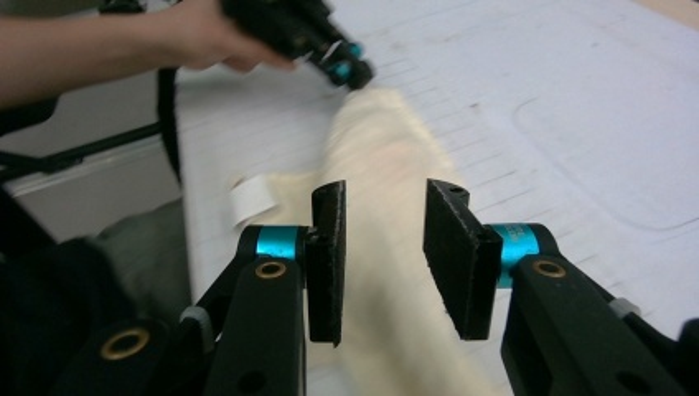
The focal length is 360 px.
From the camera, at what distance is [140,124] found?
144.2cm

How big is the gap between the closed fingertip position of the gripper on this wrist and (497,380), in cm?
13.1

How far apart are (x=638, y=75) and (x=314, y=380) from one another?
0.368 meters

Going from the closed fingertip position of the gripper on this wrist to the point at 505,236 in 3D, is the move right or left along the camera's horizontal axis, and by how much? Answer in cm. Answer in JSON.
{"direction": "right", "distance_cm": 2.5}

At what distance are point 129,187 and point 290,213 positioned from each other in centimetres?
123.7

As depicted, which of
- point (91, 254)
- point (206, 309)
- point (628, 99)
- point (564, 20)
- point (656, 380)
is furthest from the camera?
point (564, 20)

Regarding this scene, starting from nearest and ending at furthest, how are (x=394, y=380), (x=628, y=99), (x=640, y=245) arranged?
(x=394, y=380) → (x=640, y=245) → (x=628, y=99)

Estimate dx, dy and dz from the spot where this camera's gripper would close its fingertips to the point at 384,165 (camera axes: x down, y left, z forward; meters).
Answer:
(-0.029, -0.016, 0.140)

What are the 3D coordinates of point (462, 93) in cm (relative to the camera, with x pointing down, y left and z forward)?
(-9.6, -10.4, 32.9)

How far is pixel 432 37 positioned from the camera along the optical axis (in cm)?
39.6

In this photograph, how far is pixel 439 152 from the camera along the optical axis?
10.98 inches

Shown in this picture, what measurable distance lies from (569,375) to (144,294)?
1.196 feet

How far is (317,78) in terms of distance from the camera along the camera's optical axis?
0.372 metres

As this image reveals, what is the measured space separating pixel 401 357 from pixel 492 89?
0.252 meters

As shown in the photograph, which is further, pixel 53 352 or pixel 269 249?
pixel 53 352

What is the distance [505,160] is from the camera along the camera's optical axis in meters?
0.273

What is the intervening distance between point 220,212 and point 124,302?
13.7 cm

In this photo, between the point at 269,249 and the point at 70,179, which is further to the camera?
the point at 70,179

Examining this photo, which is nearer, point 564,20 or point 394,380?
point 394,380

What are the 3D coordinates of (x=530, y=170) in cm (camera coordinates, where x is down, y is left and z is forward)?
(-2.0, -13.4, 26.4)

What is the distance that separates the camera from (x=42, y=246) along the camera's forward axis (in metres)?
0.452

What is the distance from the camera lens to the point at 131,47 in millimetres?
308

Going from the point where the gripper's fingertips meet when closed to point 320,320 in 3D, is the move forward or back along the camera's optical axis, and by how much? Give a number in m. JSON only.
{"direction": "back", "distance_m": 0.037}

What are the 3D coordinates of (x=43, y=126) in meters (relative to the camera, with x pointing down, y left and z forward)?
(-0.304, 1.302, 1.516)

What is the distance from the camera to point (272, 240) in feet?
0.252

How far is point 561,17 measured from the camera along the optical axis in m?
0.391
